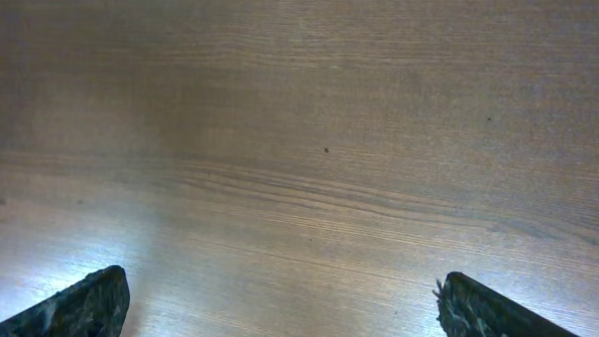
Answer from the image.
**Question:** Does pixel x=271, y=48 or pixel x=29, y=24 sit farther from the camera? Format: JSON
**Answer:** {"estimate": "pixel x=29, y=24"}

**Question:** pixel x=96, y=233 further from lens than pixel x=540, y=282
Format: JSON
**Answer:** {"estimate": true}

**Question:** Please report the distance between the lens and pixel x=293, y=211. [cm] Format: JSON
**Answer:** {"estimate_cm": 40.7}

**Question:** I want to know how far pixel x=292, y=98 is from the camera. [cm] Format: JSON
**Answer:** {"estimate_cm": 40.6}

**Question:** Estimate how far from the lens pixel x=371, y=149 is. [cm] Format: JSON
**Answer:** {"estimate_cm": 38.7}

